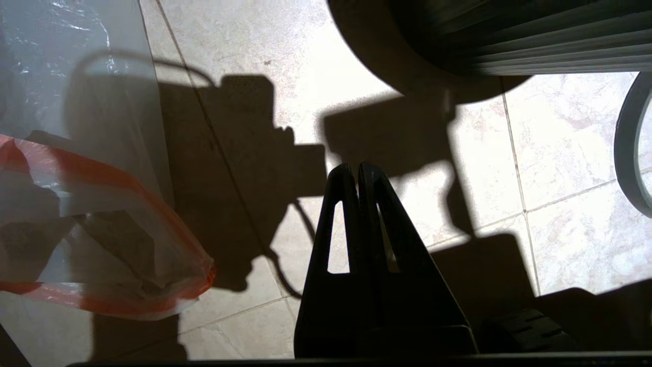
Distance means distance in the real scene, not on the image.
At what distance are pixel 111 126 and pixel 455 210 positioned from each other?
1.271ft

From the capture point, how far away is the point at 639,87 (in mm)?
375

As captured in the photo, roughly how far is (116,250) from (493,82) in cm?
45.5

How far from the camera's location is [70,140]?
13.03 inches

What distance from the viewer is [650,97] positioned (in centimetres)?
37.2

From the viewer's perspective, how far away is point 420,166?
1.254ft

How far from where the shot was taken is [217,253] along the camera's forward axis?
1.238ft

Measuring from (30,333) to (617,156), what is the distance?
0.733 metres

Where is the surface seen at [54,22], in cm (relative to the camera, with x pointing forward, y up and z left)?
(30.8, 15.4, 25.1)

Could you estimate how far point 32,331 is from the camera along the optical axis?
0.381 metres

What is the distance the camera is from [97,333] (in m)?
0.388

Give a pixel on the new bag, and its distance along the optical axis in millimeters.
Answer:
[76, 229], 345 millimeters

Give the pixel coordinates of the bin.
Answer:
[510,35]

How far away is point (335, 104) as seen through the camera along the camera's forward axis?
355mm

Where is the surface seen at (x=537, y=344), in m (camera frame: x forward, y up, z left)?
(0.333, -0.159, -0.217)

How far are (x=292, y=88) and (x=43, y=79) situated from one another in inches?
9.41

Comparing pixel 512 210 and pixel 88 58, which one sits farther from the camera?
pixel 512 210
